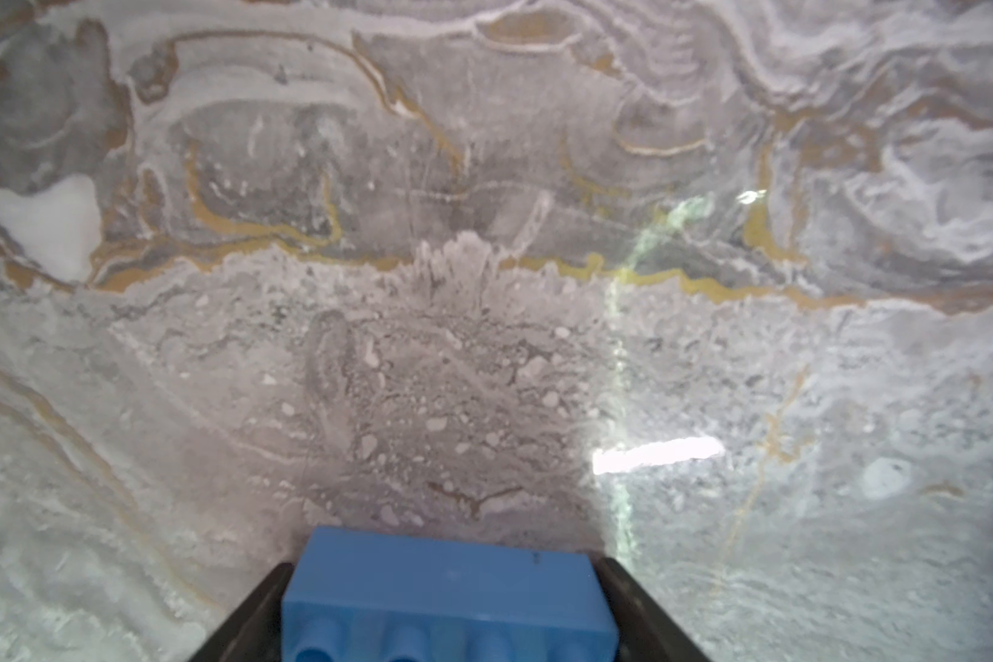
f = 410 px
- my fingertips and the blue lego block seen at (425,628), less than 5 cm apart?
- Yes.
